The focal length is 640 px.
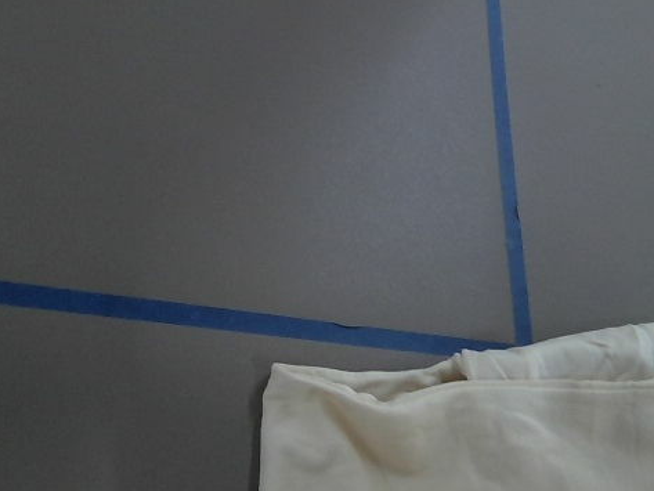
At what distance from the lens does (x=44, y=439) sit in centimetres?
25.2

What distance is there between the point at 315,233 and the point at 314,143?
0.171 ft

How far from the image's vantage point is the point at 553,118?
15.64 inches

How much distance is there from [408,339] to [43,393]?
162 mm

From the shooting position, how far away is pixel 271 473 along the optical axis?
26.0 cm

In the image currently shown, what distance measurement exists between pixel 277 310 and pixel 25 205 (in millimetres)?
120

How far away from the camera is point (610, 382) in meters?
0.321

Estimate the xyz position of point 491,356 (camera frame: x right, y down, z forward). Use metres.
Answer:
(0.080, 0.053, 0.307)

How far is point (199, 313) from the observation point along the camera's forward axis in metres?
0.288

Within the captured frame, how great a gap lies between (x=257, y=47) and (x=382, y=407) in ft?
0.672

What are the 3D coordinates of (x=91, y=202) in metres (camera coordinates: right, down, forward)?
(-0.107, -0.019, 0.297)

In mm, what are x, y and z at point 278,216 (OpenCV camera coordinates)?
(-24, -14, 319)

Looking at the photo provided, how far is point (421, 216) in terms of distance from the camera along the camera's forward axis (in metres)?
0.342

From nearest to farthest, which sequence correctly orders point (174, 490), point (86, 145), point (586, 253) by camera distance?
point (174, 490) < point (86, 145) < point (586, 253)

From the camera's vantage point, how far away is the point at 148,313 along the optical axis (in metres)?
0.283

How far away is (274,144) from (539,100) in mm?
176

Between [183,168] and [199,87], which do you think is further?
[199,87]

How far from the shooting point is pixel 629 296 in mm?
359

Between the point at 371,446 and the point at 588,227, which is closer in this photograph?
the point at 371,446

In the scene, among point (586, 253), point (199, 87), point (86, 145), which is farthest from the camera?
point (586, 253)

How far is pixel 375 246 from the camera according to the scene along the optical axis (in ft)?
1.073

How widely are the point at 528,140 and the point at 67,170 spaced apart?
0.255 metres

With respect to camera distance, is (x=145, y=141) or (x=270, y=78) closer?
(x=145, y=141)
